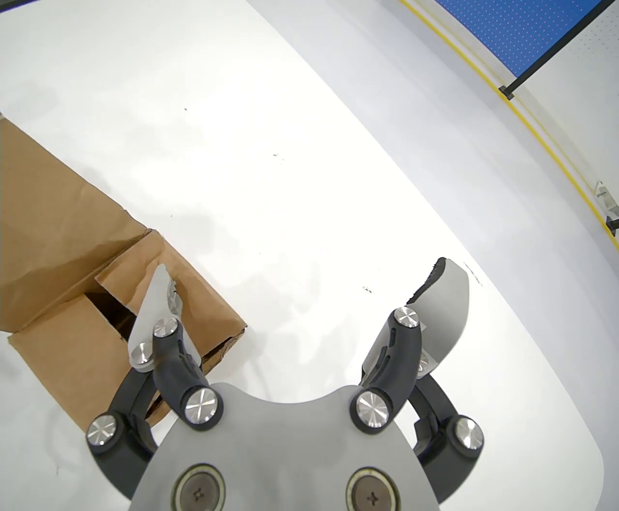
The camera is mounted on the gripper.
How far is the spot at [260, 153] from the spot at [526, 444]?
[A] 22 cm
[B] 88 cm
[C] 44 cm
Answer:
[C] 44 cm
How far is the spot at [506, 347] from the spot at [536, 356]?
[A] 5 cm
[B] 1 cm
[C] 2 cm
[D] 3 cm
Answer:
[A] 5 cm
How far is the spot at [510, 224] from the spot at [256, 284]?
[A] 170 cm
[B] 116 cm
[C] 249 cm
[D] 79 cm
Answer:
[A] 170 cm
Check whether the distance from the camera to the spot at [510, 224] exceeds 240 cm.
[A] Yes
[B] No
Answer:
[B] No
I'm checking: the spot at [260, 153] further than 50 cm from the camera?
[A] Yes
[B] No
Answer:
[B] No
